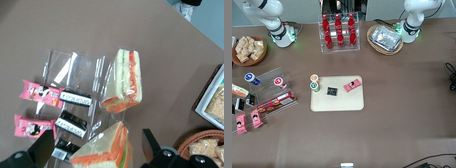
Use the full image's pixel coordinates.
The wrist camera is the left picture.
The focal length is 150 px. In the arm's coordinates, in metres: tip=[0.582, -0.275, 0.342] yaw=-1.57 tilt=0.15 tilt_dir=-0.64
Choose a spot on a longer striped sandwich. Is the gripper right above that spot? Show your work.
Longer striped sandwich: at (107, 153)
Where the gripper would land: (97, 94)
Gap right in the picture ≈ 0.014 m
Gap up in the picture ≈ -0.078 m
Picture right, in the arm's axes = (cos(yaw), sin(yaw)) = (cos(-1.57), sin(-1.57)) = (0.001, -1.000)
Picture up, in the arm's axes = (-sin(yaw), cos(yaw)) = (1.000, 0.001)
Move = gap right × picture right + gap up × picture up = 0.014 × (0.001, -1.000) + (-0.078) × (1.000, 0.001) = (-0.078, -0.014) m
New position = tip + move = (0.582, -0.275) + (-0.078, -0.014) = (0.504, -0.289) m
Distance to move = √((-0.078)² + (-0.014)²) = 0.079 m
Lined up (within 0.02 m)? 0.079 ≥ 0.02, so no
